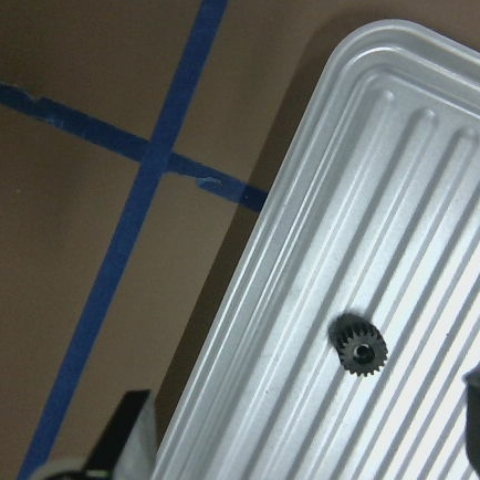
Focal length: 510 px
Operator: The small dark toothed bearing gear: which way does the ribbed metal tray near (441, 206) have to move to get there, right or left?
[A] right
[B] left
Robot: [B]
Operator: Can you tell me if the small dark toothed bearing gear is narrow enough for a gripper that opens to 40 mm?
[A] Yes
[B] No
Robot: [A]
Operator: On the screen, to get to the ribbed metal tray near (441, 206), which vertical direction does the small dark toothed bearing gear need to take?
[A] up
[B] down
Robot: [A]
